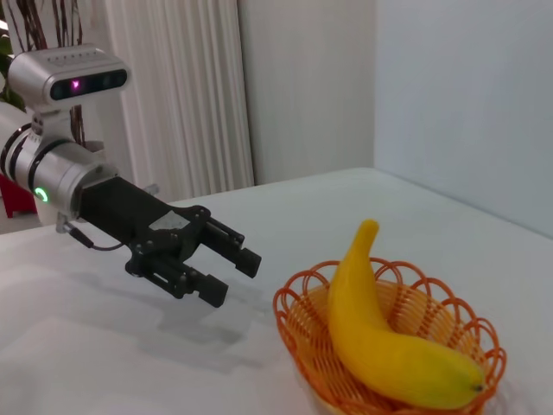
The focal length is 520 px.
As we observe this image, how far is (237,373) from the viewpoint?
0.37m

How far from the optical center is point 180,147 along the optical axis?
190.5cm

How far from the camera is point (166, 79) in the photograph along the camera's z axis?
1802 mm

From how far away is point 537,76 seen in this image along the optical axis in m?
0.52

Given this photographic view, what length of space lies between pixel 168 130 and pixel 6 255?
4.287 ft

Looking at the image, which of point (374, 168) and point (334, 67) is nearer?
point (374, 168)

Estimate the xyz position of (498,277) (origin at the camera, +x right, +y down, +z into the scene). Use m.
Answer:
(0.194, 0.061, 0.471)

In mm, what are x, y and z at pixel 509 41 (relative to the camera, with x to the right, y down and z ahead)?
(235, -174, 547)

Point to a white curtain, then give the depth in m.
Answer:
(174, 96), 1.833 m

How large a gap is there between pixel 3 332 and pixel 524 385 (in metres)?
0.40

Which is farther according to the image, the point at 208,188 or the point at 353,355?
the point at 208,188

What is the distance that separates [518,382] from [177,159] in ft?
5.56

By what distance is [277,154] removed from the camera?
5.859 ft

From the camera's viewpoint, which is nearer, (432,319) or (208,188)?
(432,319)

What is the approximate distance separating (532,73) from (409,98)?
0.21m

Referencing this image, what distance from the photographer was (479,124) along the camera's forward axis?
1.996ft

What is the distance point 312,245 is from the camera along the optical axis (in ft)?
1.85

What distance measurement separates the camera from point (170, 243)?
15.09 inches
